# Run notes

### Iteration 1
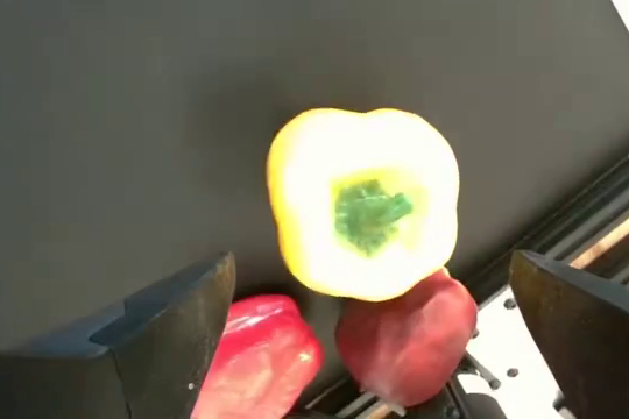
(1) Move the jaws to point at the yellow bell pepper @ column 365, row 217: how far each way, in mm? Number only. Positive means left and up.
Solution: 4, 6
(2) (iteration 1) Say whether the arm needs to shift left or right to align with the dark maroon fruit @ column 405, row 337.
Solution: right

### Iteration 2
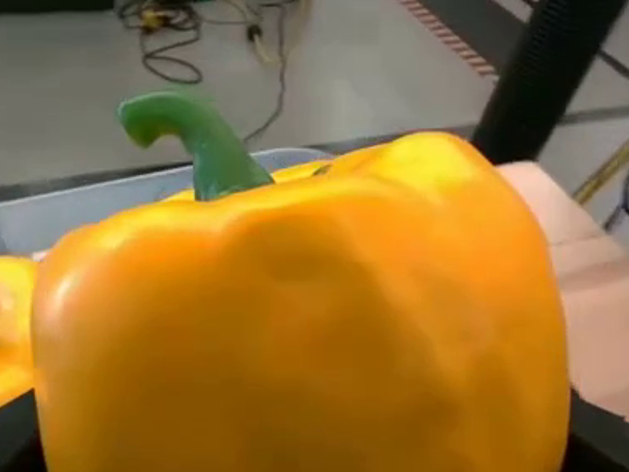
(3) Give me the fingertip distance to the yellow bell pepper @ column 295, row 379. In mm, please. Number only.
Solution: 50

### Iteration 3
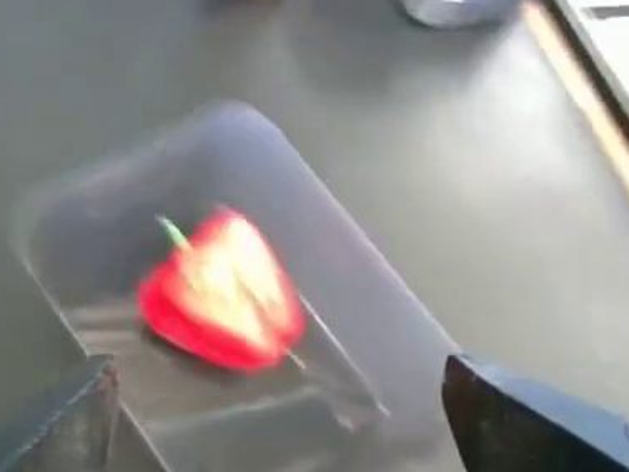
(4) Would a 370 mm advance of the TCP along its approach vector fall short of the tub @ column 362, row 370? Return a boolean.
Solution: False
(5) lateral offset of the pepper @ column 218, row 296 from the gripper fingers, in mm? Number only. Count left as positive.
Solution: 24
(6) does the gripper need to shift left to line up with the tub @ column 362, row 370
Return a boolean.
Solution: False
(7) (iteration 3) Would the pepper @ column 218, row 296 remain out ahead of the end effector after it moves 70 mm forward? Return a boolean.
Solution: True
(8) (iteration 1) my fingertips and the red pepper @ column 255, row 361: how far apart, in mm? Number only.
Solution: 110
